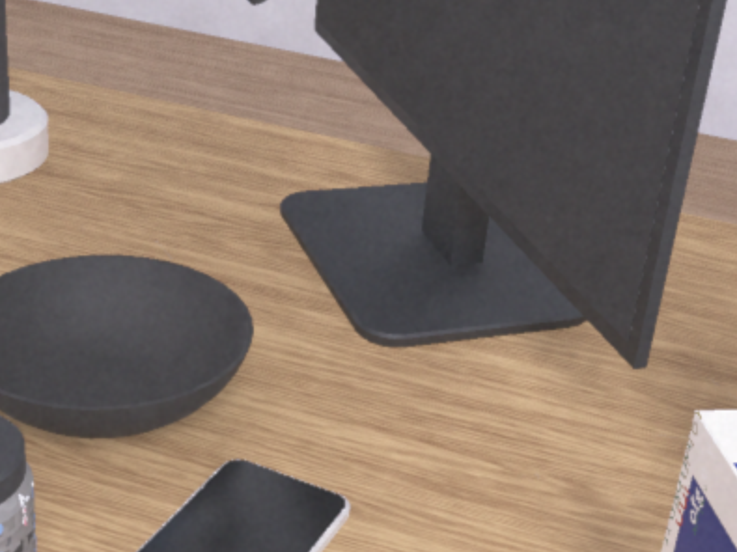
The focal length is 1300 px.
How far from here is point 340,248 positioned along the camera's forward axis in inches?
36.31

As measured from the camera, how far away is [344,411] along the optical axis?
0.764 metres

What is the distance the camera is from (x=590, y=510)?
701mm

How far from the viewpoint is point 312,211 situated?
971mm

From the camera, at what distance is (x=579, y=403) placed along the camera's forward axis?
0.792 meters

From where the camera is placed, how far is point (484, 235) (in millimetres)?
912

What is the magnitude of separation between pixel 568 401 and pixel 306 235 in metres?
0.243

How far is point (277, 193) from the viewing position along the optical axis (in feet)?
3.340

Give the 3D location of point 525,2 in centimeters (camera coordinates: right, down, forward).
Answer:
(9.1, -15.8, 75.0)

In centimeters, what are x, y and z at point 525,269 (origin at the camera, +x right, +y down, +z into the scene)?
(11.1, -0.5, 91.9)

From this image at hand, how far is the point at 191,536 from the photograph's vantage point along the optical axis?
0.644 meters

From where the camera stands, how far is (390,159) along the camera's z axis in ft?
3.593

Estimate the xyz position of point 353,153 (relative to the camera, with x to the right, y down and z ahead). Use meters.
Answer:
(-0.013, -0.103, 1.099)
